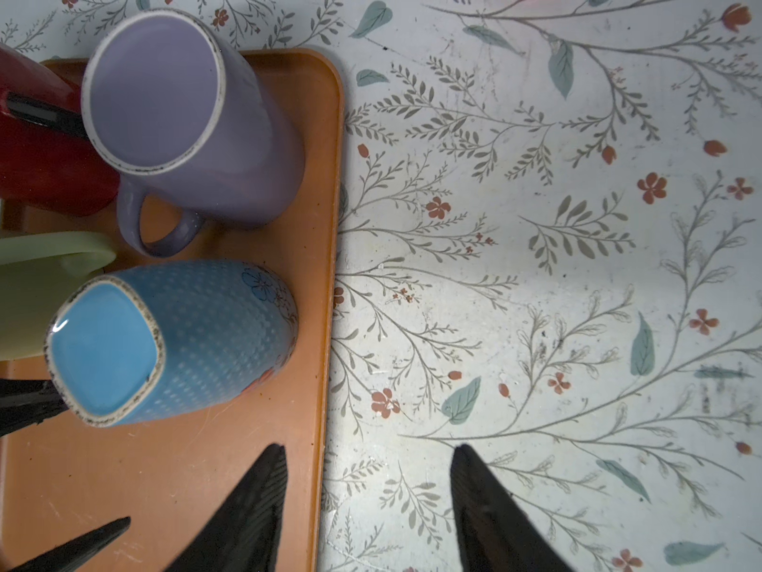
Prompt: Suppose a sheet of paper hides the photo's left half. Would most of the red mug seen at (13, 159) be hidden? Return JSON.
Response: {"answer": "yes"}

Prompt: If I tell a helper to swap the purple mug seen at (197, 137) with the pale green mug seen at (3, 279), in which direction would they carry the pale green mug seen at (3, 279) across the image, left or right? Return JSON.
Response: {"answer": "right"}

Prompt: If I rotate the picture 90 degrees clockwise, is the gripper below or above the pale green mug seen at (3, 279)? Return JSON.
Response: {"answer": "below"}

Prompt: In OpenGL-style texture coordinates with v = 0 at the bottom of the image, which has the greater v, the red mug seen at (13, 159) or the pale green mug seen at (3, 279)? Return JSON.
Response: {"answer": "the red mug"}

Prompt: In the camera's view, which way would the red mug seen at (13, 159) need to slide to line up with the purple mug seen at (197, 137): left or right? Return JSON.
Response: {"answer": "right"}

